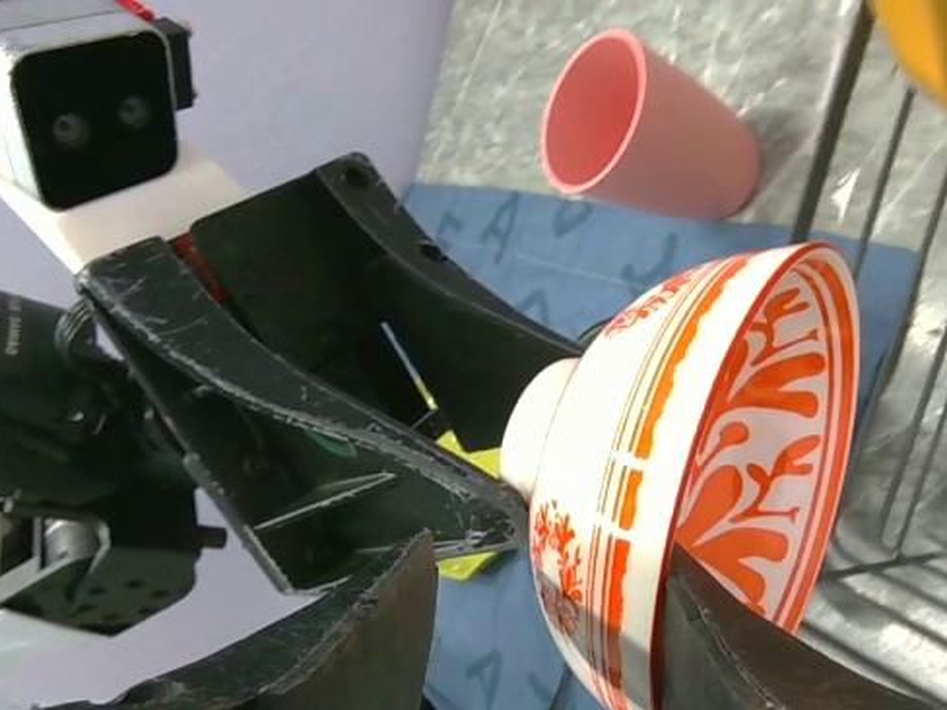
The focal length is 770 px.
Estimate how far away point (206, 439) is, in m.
0.195
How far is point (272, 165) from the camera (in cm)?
71.9
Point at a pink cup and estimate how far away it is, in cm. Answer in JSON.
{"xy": [637, 136], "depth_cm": 35.3}
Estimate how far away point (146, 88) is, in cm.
19.6
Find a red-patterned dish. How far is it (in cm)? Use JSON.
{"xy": [697, 427], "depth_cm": 12.1}
